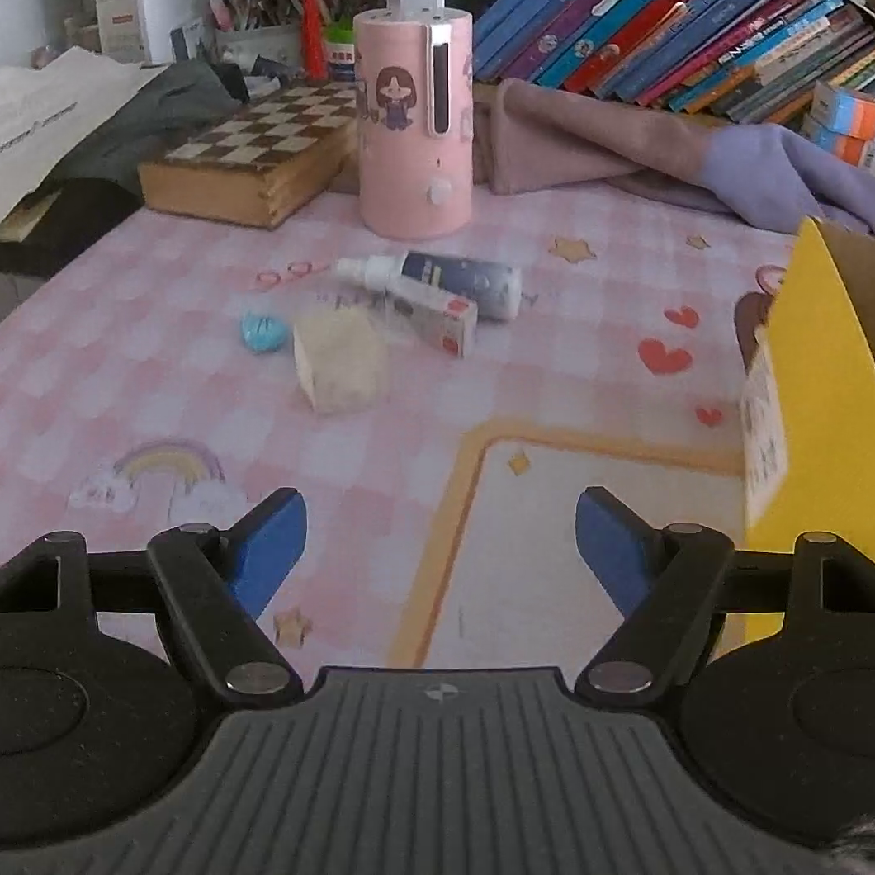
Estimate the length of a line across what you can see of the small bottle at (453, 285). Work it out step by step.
True size ≈ 12.0 cm
Opposite edges: (333, 268), (521, 295)
Size in pixels = √((521 − 333)² + (295 − 268)²) = 190 px
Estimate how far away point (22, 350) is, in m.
0.357
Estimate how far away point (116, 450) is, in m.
0.293
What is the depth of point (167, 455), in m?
0.292
